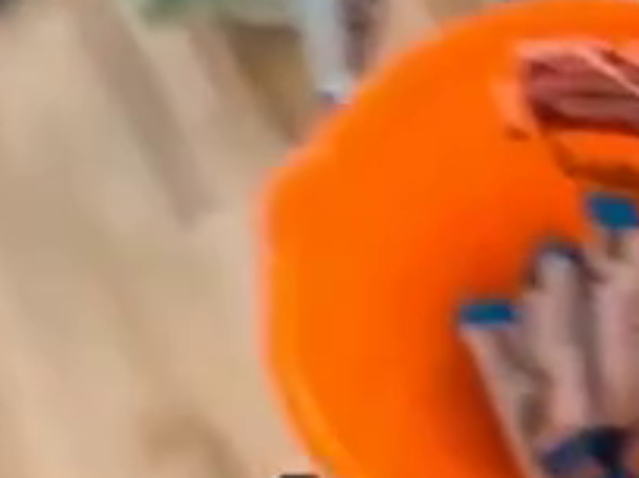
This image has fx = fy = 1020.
depth of the spot at pixel x=184, y=121: 530 millimeters
depth of the spot at pixel x=637, y=457: 351 millimeters
depth of the spot at pixel x=344, y=187: 328 millimeters
depth of the spot at pixel x=590, y=404: 350 millimeters
